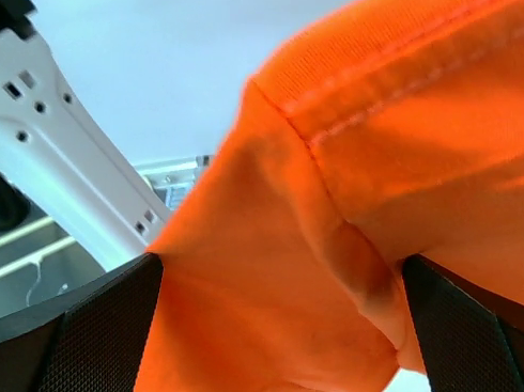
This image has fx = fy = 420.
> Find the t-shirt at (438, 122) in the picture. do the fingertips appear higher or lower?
lower
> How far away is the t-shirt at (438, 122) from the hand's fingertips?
71 mm
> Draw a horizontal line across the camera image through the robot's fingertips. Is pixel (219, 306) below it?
yes
